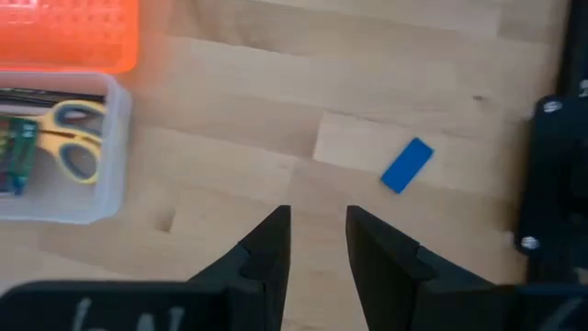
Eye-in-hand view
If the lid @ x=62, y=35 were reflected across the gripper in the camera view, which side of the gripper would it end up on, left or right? right
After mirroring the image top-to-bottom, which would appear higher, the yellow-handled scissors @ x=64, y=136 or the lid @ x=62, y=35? the yellow-handled scissors
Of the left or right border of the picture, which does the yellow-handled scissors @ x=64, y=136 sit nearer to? left
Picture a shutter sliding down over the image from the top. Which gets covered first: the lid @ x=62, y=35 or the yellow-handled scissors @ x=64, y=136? the lid
